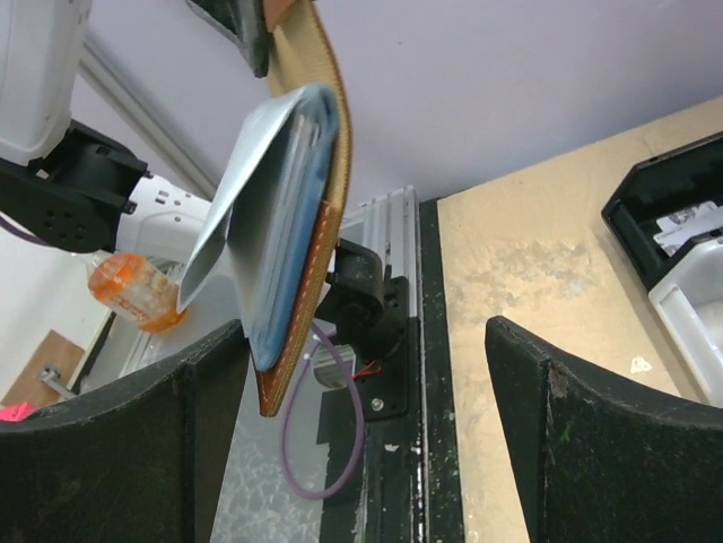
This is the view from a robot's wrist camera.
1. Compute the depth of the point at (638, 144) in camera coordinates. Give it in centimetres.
I'd say 56.7 cm.
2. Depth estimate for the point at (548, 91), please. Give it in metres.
Roughly 0.595 m.
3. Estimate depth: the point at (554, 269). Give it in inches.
Roughly 20.1 in from the viewpoint.
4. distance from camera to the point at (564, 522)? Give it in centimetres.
About 9.0 cm.
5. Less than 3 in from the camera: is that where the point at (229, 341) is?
nope
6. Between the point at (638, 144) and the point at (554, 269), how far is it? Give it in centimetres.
Approximately 21.9 cm.
